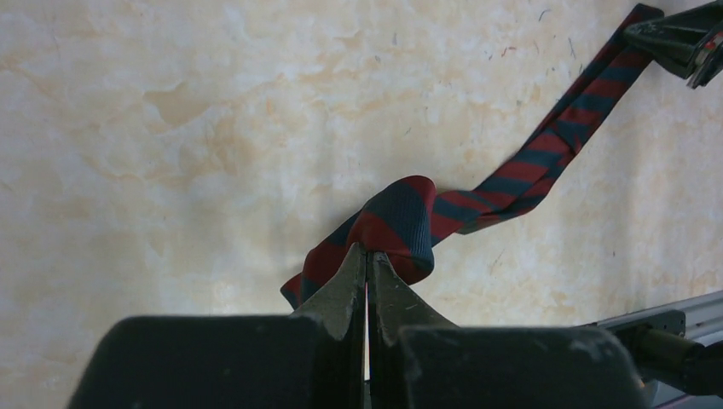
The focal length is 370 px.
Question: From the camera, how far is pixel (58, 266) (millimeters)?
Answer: 241 mm.

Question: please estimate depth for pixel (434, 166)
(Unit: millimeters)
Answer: 353 mm.

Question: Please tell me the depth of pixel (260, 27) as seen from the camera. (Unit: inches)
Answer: 11.0 in.

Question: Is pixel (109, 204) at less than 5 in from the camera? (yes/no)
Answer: No.

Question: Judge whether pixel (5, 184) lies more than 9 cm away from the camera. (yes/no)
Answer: Yes.

